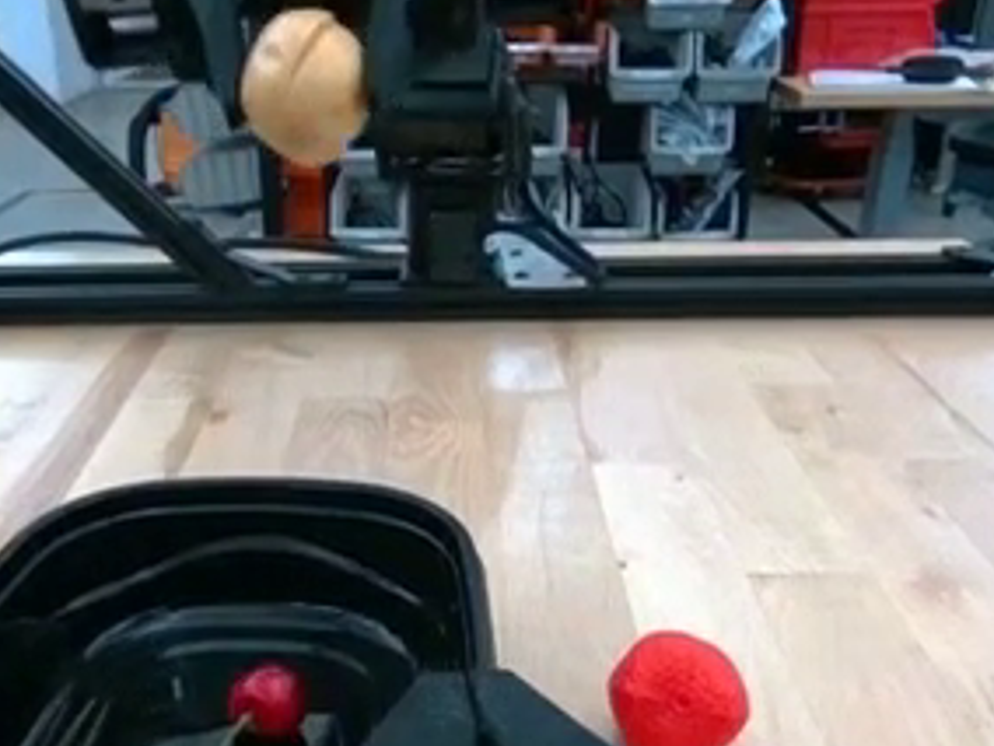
**After the wrist spins the camera 180 degrees about its viewing axis, where does the tan ball at (295, 85) appear, left or right?**
Right

**If this image were a map with north pointing down, which of the tan ball at (295, 85) or the bright red ball at (264, 691) would lie further north?**
The bright red ball

**Compared with panning left, does panning the camera right carry less or more chance of the bright red ball at (264, 691) blocking the middle of the view?**
Less

